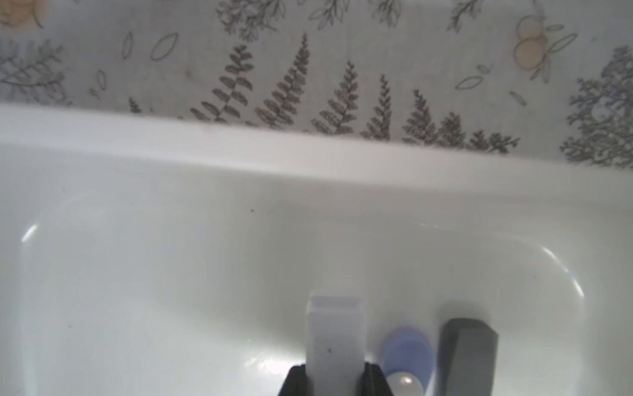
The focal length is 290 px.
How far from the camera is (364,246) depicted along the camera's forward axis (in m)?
0.10

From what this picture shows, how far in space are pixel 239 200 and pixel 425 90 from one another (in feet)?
0.25

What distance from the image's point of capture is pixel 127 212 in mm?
112

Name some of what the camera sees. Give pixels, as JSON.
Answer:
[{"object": "storage box", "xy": [194, 138]}]

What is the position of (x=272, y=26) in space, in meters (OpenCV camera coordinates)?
(-0.015, -0.056, 0.106)

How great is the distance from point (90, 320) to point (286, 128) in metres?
0.10

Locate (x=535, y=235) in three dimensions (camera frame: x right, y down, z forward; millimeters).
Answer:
(78, 13, 97)

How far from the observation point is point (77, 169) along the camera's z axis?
113 millimetres

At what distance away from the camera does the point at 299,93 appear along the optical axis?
10.7 centimetres

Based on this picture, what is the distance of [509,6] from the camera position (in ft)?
0.32

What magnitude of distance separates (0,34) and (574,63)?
20.7cm

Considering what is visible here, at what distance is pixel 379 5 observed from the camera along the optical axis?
4.03 inches

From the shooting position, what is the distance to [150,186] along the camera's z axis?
111 mm

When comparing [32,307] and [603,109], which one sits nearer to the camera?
[603,109]

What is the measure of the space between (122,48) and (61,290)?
0.09 meters

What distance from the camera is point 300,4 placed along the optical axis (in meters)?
0.10
